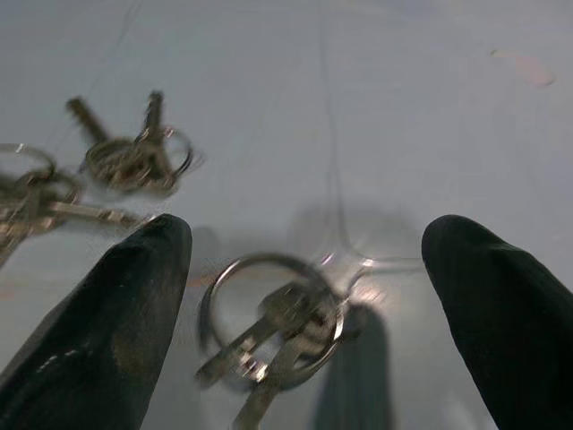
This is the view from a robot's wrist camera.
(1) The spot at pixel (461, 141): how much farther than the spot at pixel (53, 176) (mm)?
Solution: approximately 69 millimeters
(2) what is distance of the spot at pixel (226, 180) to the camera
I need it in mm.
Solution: approximately 148 millimeters
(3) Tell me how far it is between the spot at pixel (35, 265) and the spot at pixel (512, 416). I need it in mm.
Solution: approximately 131 millimeters
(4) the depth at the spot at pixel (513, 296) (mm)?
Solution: approximately 67 millimeters
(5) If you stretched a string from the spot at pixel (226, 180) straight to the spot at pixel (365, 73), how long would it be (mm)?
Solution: approximately 126 millimeters
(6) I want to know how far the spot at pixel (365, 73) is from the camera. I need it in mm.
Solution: approximately 221 millimeters
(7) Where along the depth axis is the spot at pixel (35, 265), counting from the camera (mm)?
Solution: approximately 114 millimeters
